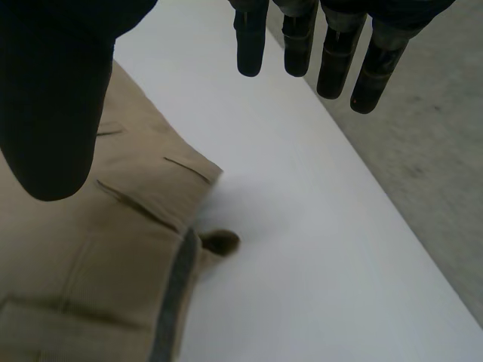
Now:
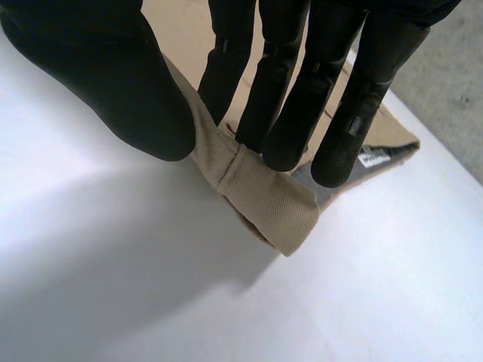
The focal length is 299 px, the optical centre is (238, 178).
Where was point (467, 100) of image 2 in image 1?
[418, 170]
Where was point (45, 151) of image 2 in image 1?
out of view
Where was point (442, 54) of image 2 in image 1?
[399, 125]
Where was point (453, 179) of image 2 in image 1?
[393, 244]
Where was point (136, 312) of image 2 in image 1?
out of view
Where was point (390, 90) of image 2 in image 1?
[353, 149]
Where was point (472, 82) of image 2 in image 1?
[423, 154]
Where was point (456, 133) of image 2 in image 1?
[408, 197]
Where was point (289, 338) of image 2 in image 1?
out of view
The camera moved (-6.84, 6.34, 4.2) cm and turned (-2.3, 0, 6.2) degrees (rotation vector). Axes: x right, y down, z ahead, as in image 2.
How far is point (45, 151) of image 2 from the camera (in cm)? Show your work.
Same point in image 1: out of view, so can't triangulate
Depth ≈ 15.5 cm
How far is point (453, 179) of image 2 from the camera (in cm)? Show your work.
Same point in image 1: (393, 244)
Lens distortion: small
Corrected for the turn = (393, 244) rotated by (2.3, 0, -6.2) degrees = (397, 215)
Disparity in x = 397 − 453 = -56 px
Pixels from centre = 397 − 238 = 159 px
Depth = (focal length × move right − pixels from centre × move ahead) ÷ disparity = (299 × (-6.84) − 159 × 4.2) ÷ (-56) = (-2045.16 − 667.8) ÷ (-56) = -2712.96 ÷ (-56) = 48.4 cm
